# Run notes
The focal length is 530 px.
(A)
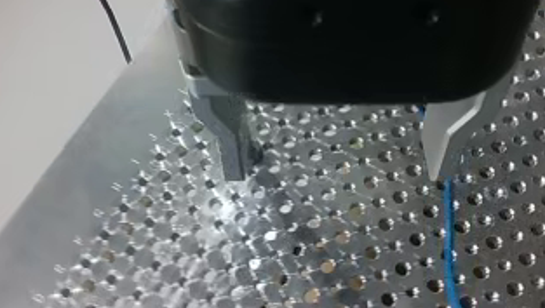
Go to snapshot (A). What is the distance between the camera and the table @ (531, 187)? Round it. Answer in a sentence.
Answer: I'd estimate 0.32 metres.
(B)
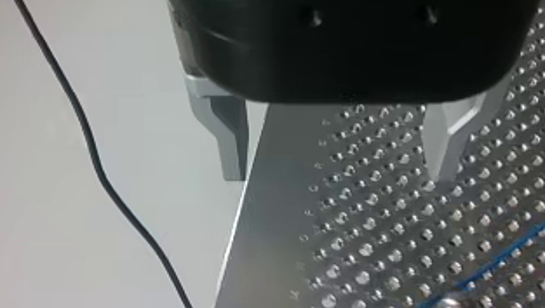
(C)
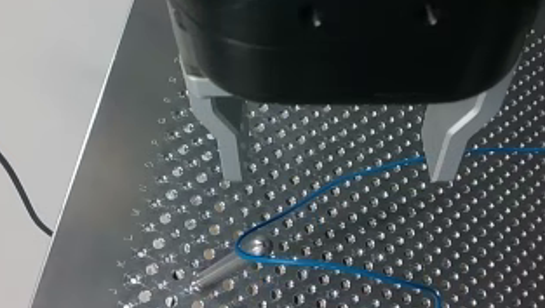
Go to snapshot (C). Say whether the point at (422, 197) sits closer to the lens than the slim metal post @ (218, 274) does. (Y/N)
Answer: N
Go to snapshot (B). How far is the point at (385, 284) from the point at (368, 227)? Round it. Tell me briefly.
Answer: Just about 0.04 metres.
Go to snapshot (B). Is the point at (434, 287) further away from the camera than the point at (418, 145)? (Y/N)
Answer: N
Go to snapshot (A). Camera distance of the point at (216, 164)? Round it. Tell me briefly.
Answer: 0.35 metres.
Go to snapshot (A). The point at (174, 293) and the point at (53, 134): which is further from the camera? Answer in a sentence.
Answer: I'd go with the point at (53, 134).
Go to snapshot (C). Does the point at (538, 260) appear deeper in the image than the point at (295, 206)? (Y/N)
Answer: Y
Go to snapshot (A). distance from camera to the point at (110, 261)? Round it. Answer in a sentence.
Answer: It's about 0.33 metres away.
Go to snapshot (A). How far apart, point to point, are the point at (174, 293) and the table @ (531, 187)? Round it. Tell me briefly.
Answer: roughly 0.23 metres
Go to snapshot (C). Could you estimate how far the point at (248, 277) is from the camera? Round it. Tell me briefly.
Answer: Looks like 0.43 metres.
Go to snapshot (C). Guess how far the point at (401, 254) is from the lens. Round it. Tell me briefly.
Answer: Roughly 0.48 metres from the viewpoint.
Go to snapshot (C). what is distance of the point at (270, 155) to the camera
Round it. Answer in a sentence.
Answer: It's 0.47 metres away.
